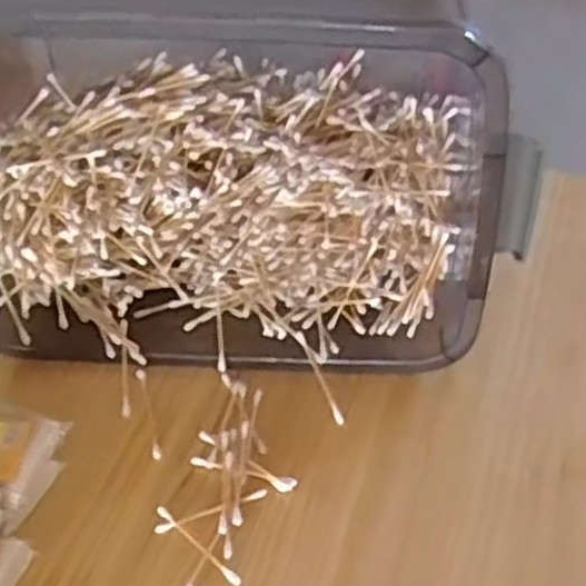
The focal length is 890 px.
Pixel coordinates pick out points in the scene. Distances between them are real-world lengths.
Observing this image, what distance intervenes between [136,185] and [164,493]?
8.35 inches

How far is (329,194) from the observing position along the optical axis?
64.2 cm

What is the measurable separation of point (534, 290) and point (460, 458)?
16.3 centimetres

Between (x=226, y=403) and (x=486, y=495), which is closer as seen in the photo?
(x=486, y=495)

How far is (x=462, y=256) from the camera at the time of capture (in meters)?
0.632

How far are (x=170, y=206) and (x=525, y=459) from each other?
0.969ft

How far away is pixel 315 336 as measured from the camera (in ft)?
2.071

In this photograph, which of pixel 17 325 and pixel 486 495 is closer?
pixel 486 495

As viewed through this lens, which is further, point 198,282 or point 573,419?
point 198,282

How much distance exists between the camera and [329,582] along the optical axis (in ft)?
1.699

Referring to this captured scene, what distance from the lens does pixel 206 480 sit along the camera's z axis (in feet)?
1.859

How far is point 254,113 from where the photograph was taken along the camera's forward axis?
64.5 cm

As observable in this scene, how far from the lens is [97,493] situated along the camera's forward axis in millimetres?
564

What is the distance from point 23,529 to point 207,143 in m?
0.281

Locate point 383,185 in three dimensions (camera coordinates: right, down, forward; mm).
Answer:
(63, -74, 621)

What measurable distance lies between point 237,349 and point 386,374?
0.105 metres

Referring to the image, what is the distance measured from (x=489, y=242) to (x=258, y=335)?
17.9 cm

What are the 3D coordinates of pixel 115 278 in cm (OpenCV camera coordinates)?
(-12.7, -0.9, 65.2)

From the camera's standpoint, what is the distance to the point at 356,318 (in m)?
0.628

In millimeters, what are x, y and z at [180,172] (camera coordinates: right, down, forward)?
(-77, -82, 628)

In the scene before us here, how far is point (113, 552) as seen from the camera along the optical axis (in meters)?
0.540
